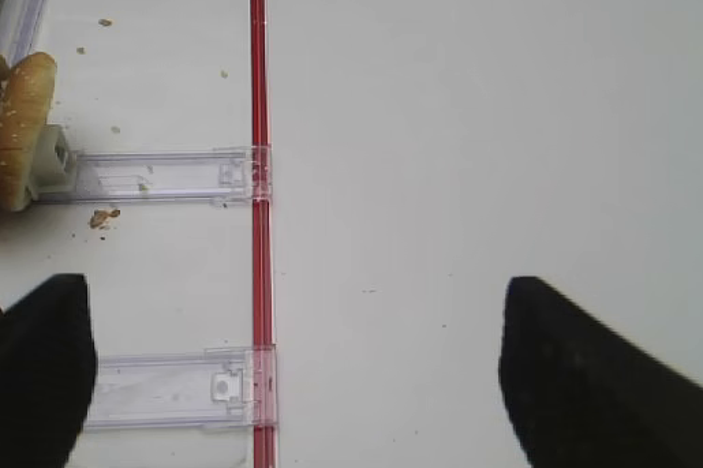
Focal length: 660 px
Operator: What's the camera's distance to the red strip @ (257, 206)?
Robot: 15.6 inches
Operator: Give the horizontal offset in the image from the fingertips to the red strip @ (257, 206).
Robot: Left by 0.9 inches
